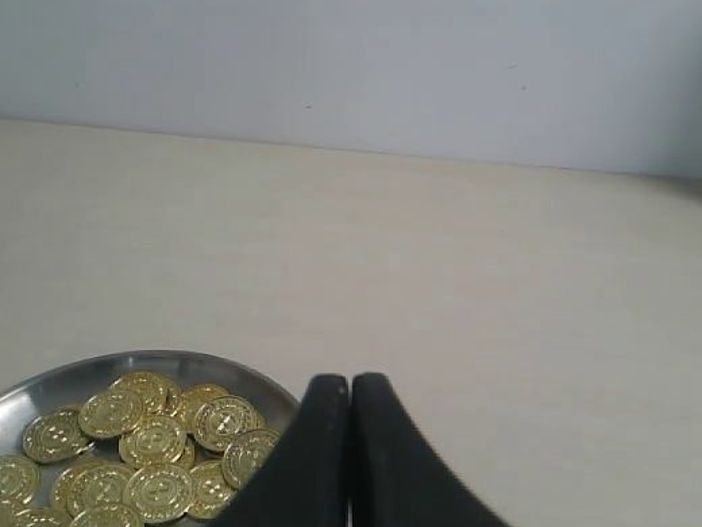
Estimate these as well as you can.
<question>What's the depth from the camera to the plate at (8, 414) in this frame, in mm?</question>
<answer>361 mm from the camera.</answer>
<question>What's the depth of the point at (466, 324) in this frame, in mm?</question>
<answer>448 mm from the camera.</answer>
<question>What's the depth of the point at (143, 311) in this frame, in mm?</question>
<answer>448 mm from the camera.</answer>
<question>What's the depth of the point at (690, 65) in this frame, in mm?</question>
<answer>561 mm from the camera.</answer>
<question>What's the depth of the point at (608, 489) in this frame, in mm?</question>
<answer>345 mm from the camera.</answer>
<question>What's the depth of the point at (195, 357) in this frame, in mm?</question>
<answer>398 mm from the camera.</answer>
